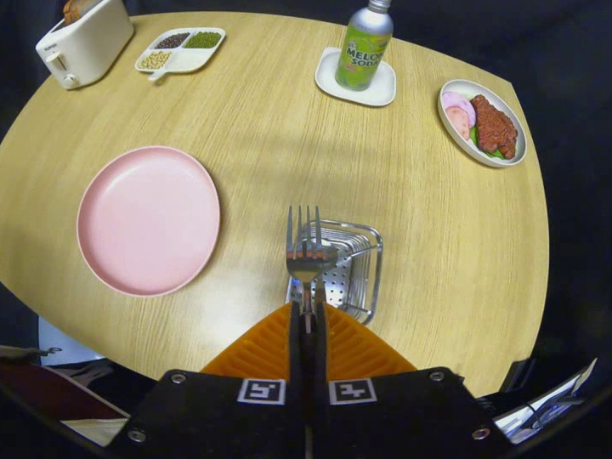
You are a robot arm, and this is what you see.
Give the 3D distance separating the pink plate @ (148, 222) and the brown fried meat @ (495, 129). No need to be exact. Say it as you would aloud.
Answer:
Fifty-four centimetres
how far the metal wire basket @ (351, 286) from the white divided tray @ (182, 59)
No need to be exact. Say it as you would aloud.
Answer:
Forty-eight centimetres
